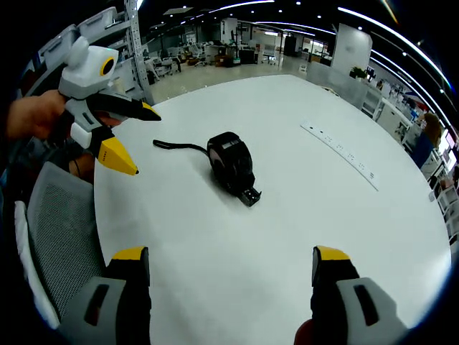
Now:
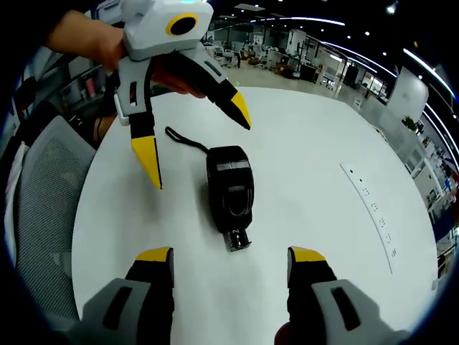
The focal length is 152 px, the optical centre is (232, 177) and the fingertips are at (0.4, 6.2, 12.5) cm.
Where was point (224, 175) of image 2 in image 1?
[229, 151]
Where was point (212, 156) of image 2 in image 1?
[215, 141]
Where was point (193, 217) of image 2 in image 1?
[211, 194]
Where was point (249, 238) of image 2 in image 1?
[258, 191]
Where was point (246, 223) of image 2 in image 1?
[252, 182]
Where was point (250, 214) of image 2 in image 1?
[252, 174]
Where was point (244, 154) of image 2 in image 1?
[236, 135]
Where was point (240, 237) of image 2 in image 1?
[251, 193]
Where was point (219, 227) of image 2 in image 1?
[233, 193]
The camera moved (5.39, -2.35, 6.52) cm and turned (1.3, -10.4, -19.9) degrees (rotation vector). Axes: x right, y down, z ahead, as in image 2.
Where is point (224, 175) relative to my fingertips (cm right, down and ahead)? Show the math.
Match in image 1: (229, 151)
Lens distortion: small
Corrected for the turn = (229, 151) rotated by (-1.3, 10.4, 19.9) degrees = (265, 159)
Shift in x = 265 − 224 = 41 px
Pixels from centre = 265 − 232 = 33 px
Depth = (focal length × move right − pixels from centre × move ahead) ÷ shift = (152 × 5.39 − 33 × 6.52) ÷ 41 = (819.28 − 215.16) ÷ 41 = 604.12 ÷ 41 = 14.7 cm
Right of the camera = (x − centre x) × depth ÷ focal length = (224 − 232) × 14.7 ÷ 152 = -0.8 cm
Down from the camera = (y − centre y) × depth ÷ focal length = (175 − 177) × 14.7 ÷ 152 = -0.2 cm
From the fingertips = (right, down, depth) − fingertips = (-0.8, -0.2, 14.7) − (0.4, 6.2, 12.5) = (-1.2, -6.4, 2.2) cm
Between the fingers? no
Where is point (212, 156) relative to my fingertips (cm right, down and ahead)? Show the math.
Match in image 1: (215, 141)
Lens distortion: small
Corrected for the turn = (215, 141) rotated by (-1.3, 10.4, 19.9) degrees = (255, 146)
Shift in x = 255 − 212 = 43 px
Pixels from centre = 255 − 232 = 23 px
Depth = (focal length × move right − pixels from centre × move ahead) ÷ shift = (152 × 5.39 − 23 × 6.52) ÷ 43 = (819.28 − 149.96) ÷ 43 = 669.32 ÷ 43 = 15.6 cm
Right of the camera = (x − centre x) × depth ÷ focal length = (212 − 232) × 15.6 ÷ 152 = -2.1 cm
Down from the camera = (y − centre y) × depth ÷ focal length = (156 − 177) × 15.6 ÷ 152 = -2.2 cm
From the fingertips = (right, down, depth) − fingertips = (-2.1, -2.2, 15.6) − (0.4, 6.2, 12.5) = (-2.5, -8.4, 3.1) cm
Between the fingers? no
